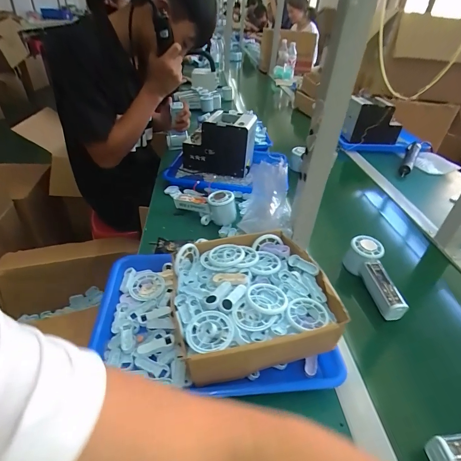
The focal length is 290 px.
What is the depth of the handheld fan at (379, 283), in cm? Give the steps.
Opposite edges: (351, 239), (407, 311)
Real size: about 16.3 cm
Apparent size = sqrt((407 - 351)^2 + (311 - 239)^2) = 91 px
Distance = focal length * real size / apparent size = 290 * 16.3 / 91 = 51.9 cm
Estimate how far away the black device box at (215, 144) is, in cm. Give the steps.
Opposite edges: (182, 144), (254, 144)
Real size: about 20.6 cm
Apparent size = 254 - 182 = 72 px
Distance = focal length * real size / apparent size = 290 * 20.6 / 72 = 83.0 cm
